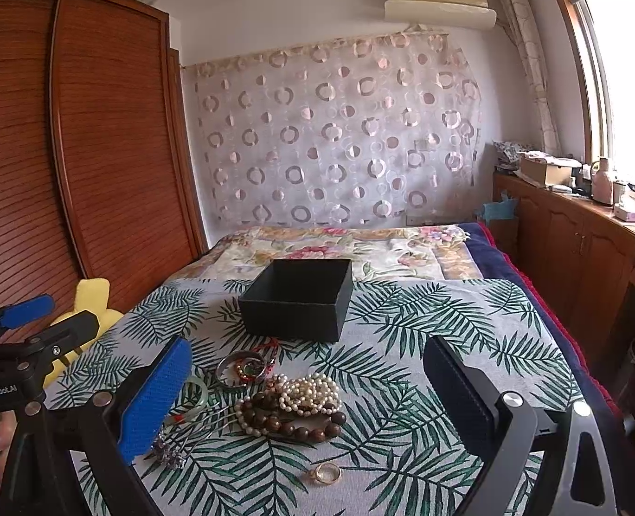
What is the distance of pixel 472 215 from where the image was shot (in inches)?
80.05

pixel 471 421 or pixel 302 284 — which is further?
pixel 302 284

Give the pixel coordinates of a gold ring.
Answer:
(325, 473)

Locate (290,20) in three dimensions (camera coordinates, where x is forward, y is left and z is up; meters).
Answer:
(1.686, 0.197, 1.889)

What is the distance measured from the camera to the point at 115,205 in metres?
0.911

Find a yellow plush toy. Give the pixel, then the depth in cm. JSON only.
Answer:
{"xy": [86, 304], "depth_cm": 54.5}

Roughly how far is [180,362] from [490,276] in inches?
43.74

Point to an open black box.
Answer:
[298, 299]

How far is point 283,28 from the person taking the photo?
1.718m

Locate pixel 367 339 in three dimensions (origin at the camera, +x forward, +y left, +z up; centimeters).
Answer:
(34.0, -6.2, -10.1)

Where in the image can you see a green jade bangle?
(198, 396)

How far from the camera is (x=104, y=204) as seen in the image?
84.9cm

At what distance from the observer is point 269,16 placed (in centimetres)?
167.9

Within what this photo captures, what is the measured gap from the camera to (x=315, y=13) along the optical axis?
1.637 m

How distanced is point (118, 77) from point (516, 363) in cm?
148.9

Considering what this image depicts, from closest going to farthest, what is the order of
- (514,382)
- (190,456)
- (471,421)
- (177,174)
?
1. (471,421)
2. (190,456)
3. (514,382)
4. (177,174)

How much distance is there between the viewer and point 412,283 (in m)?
0.448

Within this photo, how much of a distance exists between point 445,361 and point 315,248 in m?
1.321

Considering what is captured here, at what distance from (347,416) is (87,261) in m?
0.996

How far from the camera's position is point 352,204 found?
87.13 inches

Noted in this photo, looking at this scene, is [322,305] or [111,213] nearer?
[322,305]
